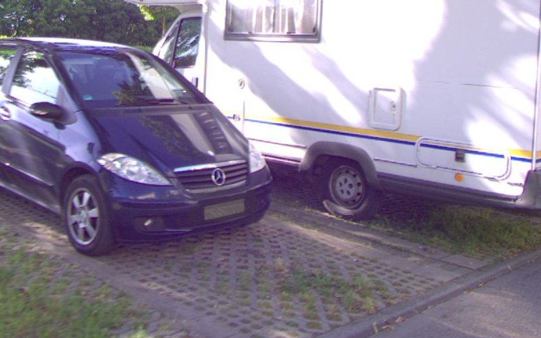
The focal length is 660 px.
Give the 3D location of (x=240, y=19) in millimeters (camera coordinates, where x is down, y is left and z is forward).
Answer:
(-1623, 334, 7361)

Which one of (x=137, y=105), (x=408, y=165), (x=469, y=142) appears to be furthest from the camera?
(x=408, y=165)

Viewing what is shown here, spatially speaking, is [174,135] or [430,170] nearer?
[174,135]

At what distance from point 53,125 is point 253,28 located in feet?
9.04

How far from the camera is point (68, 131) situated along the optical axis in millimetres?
5242

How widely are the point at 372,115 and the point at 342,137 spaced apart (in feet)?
1.28

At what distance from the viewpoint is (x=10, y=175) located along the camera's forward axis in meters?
6.07

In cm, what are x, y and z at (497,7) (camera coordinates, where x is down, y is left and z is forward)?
(-126, -182, 546)

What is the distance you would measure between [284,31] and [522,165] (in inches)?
104

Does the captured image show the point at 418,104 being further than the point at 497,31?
Yes

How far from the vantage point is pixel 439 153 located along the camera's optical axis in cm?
593

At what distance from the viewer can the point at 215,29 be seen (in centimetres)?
752

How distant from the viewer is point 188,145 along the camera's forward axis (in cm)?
523

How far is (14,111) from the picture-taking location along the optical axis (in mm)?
5811

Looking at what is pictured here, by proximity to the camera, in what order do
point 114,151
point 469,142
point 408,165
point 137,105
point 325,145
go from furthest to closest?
point 325,145
point 408,165
point 469,142
point 137,105
point 114,151

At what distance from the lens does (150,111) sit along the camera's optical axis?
17.6 ft

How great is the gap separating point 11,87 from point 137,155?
5.95 feet

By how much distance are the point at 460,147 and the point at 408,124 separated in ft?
1.65

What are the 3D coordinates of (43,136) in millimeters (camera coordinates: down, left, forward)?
(-250, 1894, 5391)

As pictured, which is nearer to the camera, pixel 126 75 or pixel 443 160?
pixel 443 160

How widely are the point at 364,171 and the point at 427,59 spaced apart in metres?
1.30

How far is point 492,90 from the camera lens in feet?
18.3

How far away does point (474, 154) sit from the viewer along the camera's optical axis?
5733 millimetres
